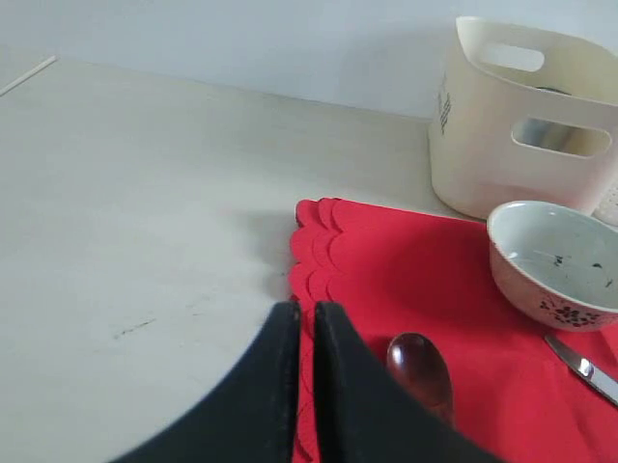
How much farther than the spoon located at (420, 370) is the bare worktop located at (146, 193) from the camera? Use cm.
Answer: 14.0
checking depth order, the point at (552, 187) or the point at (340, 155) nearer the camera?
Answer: point at (552, 187)
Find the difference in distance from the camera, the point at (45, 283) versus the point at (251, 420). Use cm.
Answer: 27.2
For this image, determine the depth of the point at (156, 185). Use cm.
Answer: 45.3
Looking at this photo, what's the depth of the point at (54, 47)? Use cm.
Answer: 65.7
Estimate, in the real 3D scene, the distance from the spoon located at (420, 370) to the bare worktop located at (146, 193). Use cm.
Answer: 28.6
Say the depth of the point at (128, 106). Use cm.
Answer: 57.5
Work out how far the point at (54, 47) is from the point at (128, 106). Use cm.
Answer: 18.3
